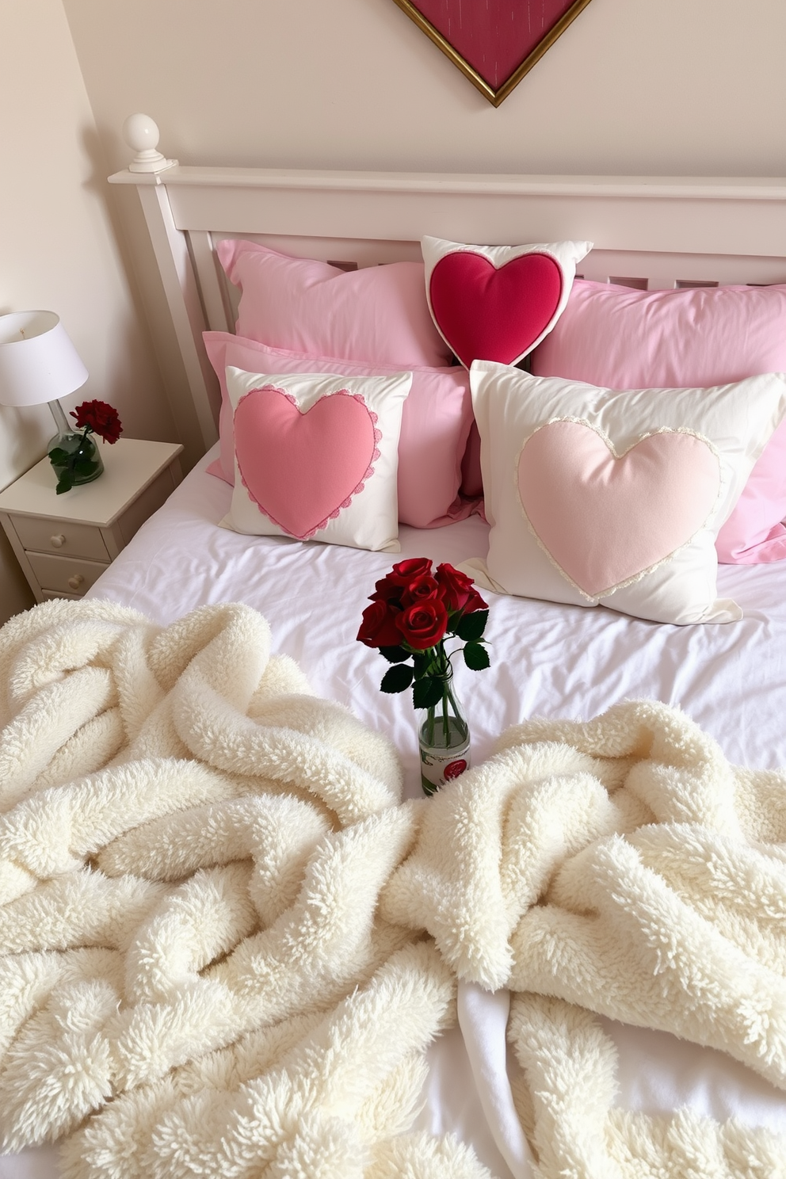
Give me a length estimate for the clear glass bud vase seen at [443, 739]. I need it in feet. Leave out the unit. 0.7
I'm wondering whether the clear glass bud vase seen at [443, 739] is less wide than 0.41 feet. Yep.
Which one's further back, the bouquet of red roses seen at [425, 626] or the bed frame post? bed frame post
